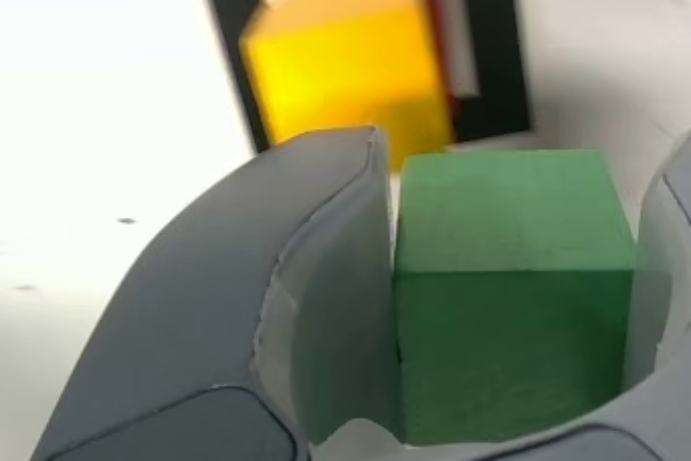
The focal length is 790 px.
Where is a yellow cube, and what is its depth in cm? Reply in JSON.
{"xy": [340, 53], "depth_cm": 17.5}
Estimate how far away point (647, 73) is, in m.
0.263
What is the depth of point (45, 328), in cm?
31.1
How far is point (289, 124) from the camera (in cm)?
18.3
